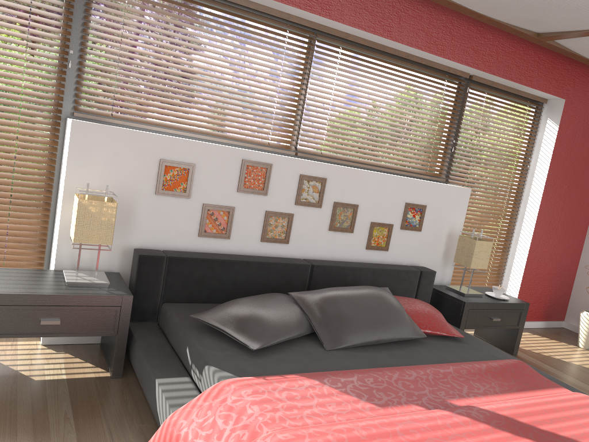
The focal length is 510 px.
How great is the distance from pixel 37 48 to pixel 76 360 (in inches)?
64.5

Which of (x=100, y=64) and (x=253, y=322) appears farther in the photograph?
(x=100, y=64)

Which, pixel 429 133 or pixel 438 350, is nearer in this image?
pixel 438 350

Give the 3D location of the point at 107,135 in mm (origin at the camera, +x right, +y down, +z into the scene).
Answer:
(-979, -448, 2676)

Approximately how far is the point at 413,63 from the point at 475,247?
4.79 ft

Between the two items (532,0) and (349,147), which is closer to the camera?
(532,0)

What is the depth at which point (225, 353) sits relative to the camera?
89.1 inches

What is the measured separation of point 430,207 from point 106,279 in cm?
237

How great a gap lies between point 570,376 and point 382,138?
7.26 ft

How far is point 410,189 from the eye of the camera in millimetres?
3710

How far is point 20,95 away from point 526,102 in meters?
3.93

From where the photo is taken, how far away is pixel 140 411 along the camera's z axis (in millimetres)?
2248

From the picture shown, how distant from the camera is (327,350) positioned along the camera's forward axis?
251 cm

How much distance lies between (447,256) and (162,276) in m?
2.29

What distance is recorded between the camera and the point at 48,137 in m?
2.79

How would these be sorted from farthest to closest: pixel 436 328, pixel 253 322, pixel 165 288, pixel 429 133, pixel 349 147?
pixel 429 133, pixel 349 147, pixel 436 328, pixel 165 288, pixel 253 322

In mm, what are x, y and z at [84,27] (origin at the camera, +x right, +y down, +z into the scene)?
(-1150, -1062, 2799)

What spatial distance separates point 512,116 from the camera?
453cm

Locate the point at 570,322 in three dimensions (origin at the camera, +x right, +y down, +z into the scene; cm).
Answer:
(274, 100, 506)

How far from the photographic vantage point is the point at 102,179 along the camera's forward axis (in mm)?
2706

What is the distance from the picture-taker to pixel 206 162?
2.96 meters

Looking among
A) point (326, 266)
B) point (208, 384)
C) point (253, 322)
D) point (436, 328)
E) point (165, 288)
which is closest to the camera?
point (208, 384)

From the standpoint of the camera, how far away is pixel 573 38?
3639mm
